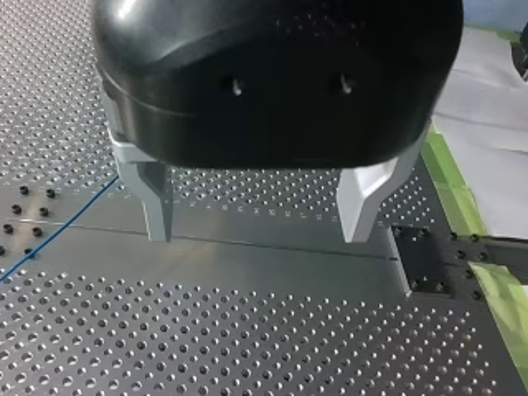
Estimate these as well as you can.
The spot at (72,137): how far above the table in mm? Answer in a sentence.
It's 0 millimeters up.

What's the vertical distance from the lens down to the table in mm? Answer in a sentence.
It's 435 millimeters up.

